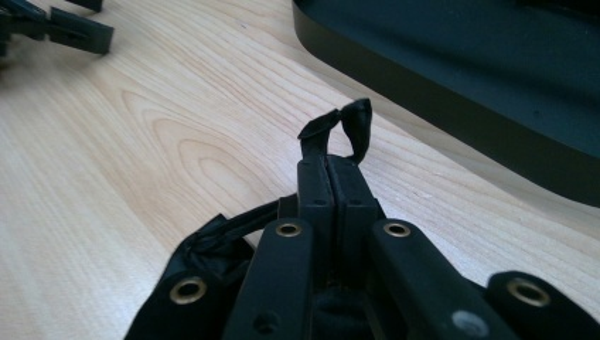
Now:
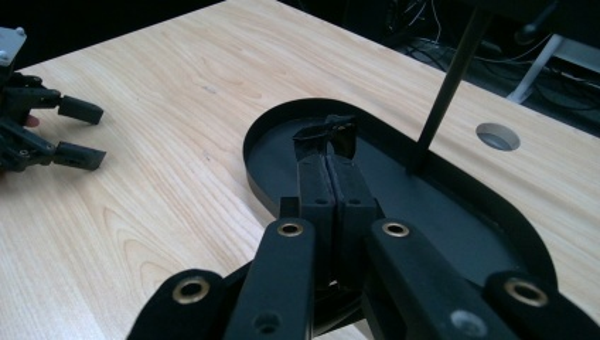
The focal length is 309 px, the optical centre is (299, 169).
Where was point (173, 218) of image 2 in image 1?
[211, 91]
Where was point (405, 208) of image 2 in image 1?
[528, 44]
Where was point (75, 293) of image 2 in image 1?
[100, 182]
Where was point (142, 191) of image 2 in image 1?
[166, 69]
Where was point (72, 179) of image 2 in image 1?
[79, 67]
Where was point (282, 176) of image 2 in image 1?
[345, 30]
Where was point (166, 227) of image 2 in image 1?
[203, 100]
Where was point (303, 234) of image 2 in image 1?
on the gripper
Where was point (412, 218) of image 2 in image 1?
[543, 53]
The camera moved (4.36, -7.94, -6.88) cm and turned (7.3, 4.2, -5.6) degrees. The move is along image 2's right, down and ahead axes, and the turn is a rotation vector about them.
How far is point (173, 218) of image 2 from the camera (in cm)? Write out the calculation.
Same point in image 1: (211, 91)
Lens distortion: small
Without the rotation = (211, 91) rotated by (-7.3, -4.2, 5.6) degrees = (195, 121)
Parallax in y = 121 − 218 = -97 px
Pixels from centre = 121 − 169 = -48 px
Depth = (focal length × move down − pixels from centre × move ahead) ÷ parallax = (309 × (-7.94) − (-48) × (-6.88)) ÷ (-97) = (-2453.46 − 330.24) ÷ (-97) = -2783.7 ÷ (-97) = 28.7 cm
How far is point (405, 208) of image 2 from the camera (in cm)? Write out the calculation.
Same point in image 1: (528, 44)
Lens distortion: small
Without the rotation = (528, 44) rotated by (-7.3, -4.2, 5.6) degrees = (495, 112)
Parallax in y = 112 − 208 = -96 px
Pixels from centre = 112 − 169 = -57 px
Depth = (focal length × move down − pixels from centre × move ahead) ÷ parallax = (309 × (-7.94) − (-57) × (-6.88)) ÷ (-96) = (-2453.46 − 392.16) ÷ (-96) = -2845.62 ÷ (-96) = 29.6 cm
